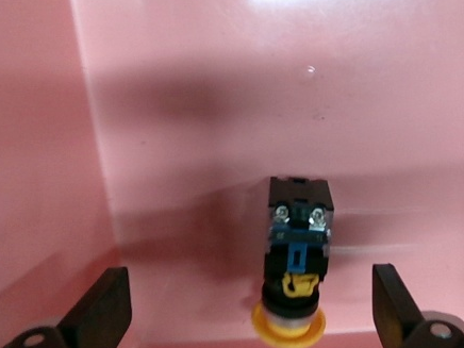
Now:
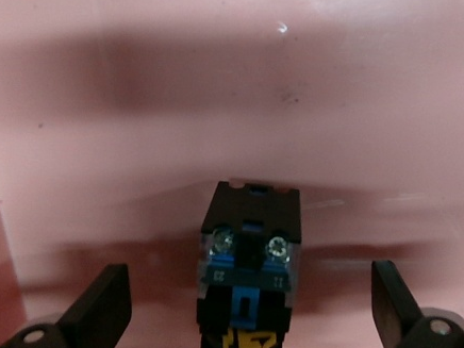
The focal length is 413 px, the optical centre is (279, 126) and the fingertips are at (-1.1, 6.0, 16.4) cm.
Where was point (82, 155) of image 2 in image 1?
[172, 162]
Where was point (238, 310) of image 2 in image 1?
[293, 260]
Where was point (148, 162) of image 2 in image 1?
[219, 165]
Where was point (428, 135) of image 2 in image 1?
[415, 139]
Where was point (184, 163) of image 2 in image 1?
[245, 165]
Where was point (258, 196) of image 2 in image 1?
[299, 185]
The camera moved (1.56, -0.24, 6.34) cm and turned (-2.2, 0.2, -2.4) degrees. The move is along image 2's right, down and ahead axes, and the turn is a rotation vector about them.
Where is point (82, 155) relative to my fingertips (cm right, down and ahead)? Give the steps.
Match in image 1: (172, 162)
Lens distortion: small
With the camera's turn undone = (172, 162) rotated by (2.2, -0.2, 2.4) degrees = (170, 142)
Parallax in x = 170 − 82 = 88 px
Pixels from centre = 170 − 279 = -109 px
Depth = (focal length × move right − pixels from centre × move ahead) ÷ parallax = (413 × 1.56 − (-109) × 6.34) ÷ 88 = (644.28 − (-691.06)) ÷ 88 = 1335.34 ÷ 88 = 15.2 cm
Right of the camera = (x − centre x) × depth ÷ focal length = (82 − 279) × 15.2 ÷ 413 = -7.3 cm
Down from the camera = (y − centre y) × depth ÷ focal length = (155 − 126) × 15.2 ÷ 413 = 1.1 cm
Offset = (right, down, depth) − fingertips = (-7.3, 1.1, 15.2) − (-1.1, 6.0, 16.4) = (-6.2, -4.9, -1.2) cm
Would closing now pinch that exact spot? no
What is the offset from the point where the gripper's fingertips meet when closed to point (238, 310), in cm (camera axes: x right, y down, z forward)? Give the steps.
Match in image 1: (293, 260)
Lens distortion: small
With the camera's turn undone = (293, 260) rotated by (2.2, -0.2, 2.4) degrees = (286, 243)
Parallax in y = 243 − 310 = -67 px
Pixels from centre = 243 − 126 = 117 px
Depth = (focal length × move down − pixels from centre × move ahead) ÷ parallax = (413 × (-0.24) − 117 × 6.34) ÷ (-67) = (-99.12 − 741.78) ÷ (-67) = -840.9 ÷ (-67) = 12.6 cm
Right of the camera = (x − centre x) × depth ÷ focal length = (238 − 279) × 12.6 ÷ 413 = -1.3 cm
Down from the camera = (y − centre y) × depth ÷ focal length = (310 − 126) × 12.6 ÷ 413 = 5.6 cm
Offset = (right, down, depth) − fingertips = (-1.3, 5.6, 12.6) − (-1.1, 6.0, 16.4) = (-0.2, -0.4, -3.8) cm
Would closing now pinch that exact spot? maybe
